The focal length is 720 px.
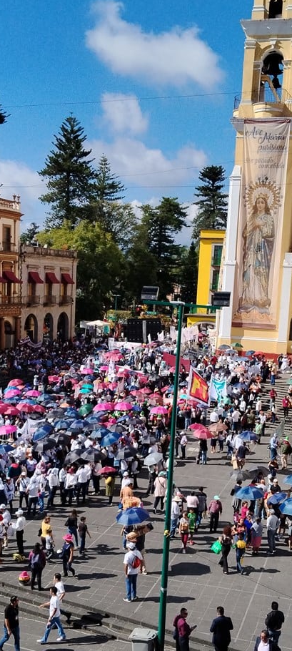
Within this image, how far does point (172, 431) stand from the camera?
12.6 metres

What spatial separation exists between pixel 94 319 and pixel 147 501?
5003 centimetres

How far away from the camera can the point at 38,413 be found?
2684 centimetres

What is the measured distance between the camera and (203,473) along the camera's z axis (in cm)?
2474

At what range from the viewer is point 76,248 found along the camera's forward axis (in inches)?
2671

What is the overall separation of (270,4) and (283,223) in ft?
48.1

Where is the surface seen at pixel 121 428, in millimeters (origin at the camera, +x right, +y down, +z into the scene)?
(-850, 3508, 24449)

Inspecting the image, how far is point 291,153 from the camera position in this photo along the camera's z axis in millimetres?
45248

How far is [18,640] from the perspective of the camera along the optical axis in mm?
12107

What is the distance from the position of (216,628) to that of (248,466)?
46.1 ft

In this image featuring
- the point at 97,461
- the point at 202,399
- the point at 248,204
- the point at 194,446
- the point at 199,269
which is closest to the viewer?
the point at 202,399

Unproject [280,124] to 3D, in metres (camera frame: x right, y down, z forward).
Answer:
(8.11, -12.08, 44.97)

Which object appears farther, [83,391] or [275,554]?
[83,391]

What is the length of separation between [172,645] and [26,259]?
47002mm

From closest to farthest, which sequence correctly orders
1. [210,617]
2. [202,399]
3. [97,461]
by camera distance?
[210,617]
[202,399]
[97,461]

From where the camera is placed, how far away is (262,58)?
47813 mm

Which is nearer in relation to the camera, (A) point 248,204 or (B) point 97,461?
(B) point 97,461

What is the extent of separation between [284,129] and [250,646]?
122 feet

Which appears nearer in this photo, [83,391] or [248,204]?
[83,391]

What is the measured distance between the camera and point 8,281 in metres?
54.1

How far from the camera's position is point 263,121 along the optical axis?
149 ft

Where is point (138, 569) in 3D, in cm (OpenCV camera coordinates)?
(-16, 490, 1428)

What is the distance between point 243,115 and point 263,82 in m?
2.97
